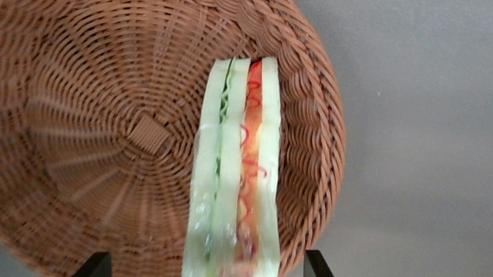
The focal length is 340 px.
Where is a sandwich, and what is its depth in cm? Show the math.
Position in the image: (234, 180)
Edges: (192, 176), (277, 184)
Apparent size = √((277 - 192)² + (184 - 176)²) = 85 px
Real size ≈ 5.0 cm
Distance from the camera = focal length · real size / apparent size = 340 · 5.0 / 85 = 20.0 cm
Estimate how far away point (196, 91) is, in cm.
25.9
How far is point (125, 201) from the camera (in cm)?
29.1
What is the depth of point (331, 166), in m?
0.226
